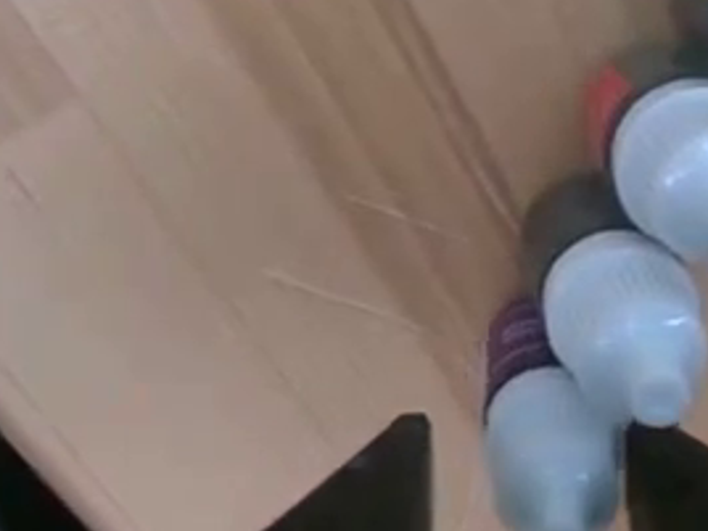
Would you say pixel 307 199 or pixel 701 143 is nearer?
pixel 701 143

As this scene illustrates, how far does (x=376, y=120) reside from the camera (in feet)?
0.40

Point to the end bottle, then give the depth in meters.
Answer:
[550,447], 0.094 meters

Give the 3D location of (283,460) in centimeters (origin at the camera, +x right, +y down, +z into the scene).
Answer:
(-1.1, 3.3, 14.4)

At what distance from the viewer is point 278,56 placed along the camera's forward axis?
11.9cm

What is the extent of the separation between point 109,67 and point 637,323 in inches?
3.12

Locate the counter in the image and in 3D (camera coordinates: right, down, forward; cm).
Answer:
[96,125], at (-3.5, -1.9, 12.6)

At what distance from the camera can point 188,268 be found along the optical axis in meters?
0.13

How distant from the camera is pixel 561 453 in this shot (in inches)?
3.66

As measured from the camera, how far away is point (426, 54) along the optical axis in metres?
0.12

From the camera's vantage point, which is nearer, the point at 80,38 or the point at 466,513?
the point at 80,38

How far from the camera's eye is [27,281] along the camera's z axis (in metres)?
0.14

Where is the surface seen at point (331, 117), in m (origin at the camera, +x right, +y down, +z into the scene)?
(-0.003, -0.020, 0.122)

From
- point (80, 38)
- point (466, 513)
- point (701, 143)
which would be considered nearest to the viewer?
point (701, 143)

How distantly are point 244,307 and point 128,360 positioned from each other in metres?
0.02

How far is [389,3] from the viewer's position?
115 millimetres

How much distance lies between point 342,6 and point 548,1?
0.03 m

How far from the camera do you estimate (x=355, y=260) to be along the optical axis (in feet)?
0.42
